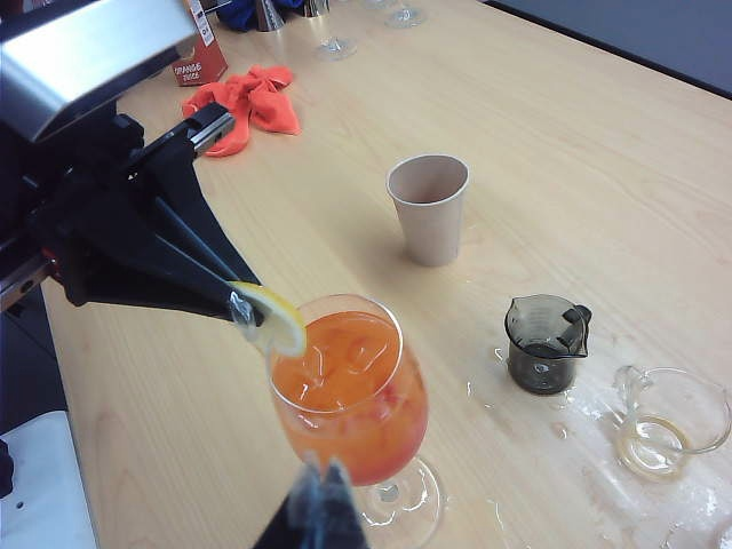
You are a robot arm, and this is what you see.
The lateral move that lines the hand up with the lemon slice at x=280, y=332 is 3.4 cm left.
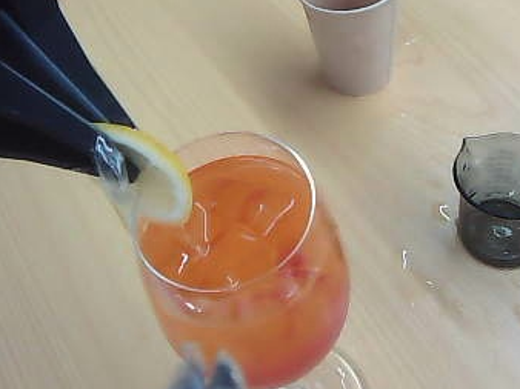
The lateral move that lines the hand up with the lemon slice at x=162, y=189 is 3.1 cm left.
